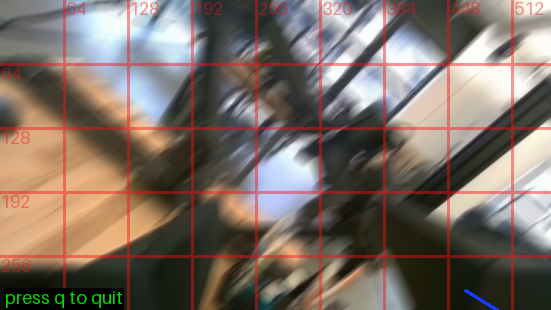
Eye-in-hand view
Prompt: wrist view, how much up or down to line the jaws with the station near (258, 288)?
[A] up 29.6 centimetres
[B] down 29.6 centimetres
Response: B

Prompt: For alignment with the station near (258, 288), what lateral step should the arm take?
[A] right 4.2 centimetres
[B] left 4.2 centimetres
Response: B

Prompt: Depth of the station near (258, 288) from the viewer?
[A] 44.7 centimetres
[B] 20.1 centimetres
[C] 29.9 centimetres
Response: A

